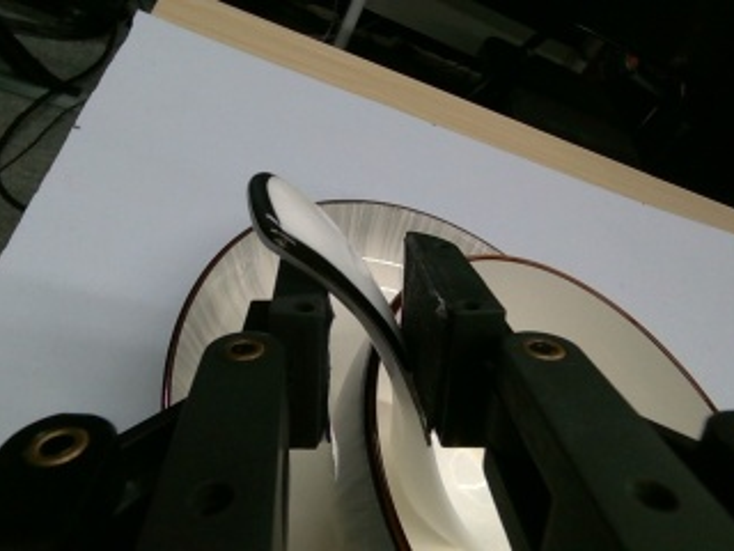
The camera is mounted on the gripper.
The white spoon at (331, 269) is at a depth of 8.9 cm.
The nearer to the camera, of pixel (152, 393) and pixel (466, 118), is pixel (152, 393).
Pixel (466, 118) and the white spoon at (331, 269) sit about 37.5 cm from each other.
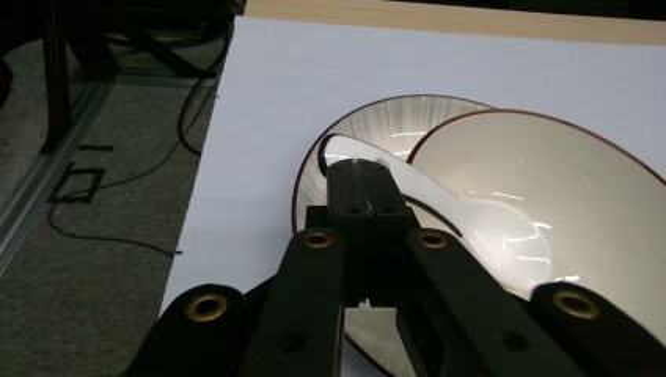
The plate at (377, 118) is at a depth of 21.5 cm.
The nearer to the camera, of the bowl at (574, 172) and pixel (462, 324), is pixel (462, 324).
Pixel (11, 193) and pixel (662, 157) sit about 125.1 cm from each other.
